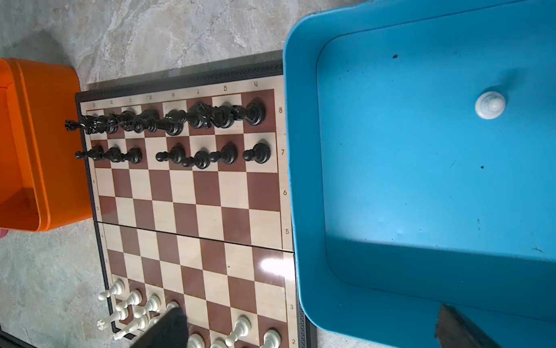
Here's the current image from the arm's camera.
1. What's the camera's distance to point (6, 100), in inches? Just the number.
18.1
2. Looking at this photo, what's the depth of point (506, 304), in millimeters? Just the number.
166
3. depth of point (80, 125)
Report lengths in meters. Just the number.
0.319
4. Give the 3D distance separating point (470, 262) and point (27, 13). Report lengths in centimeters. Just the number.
57.3
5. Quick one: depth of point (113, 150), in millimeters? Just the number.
319
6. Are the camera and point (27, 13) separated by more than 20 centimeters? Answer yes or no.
Yes.
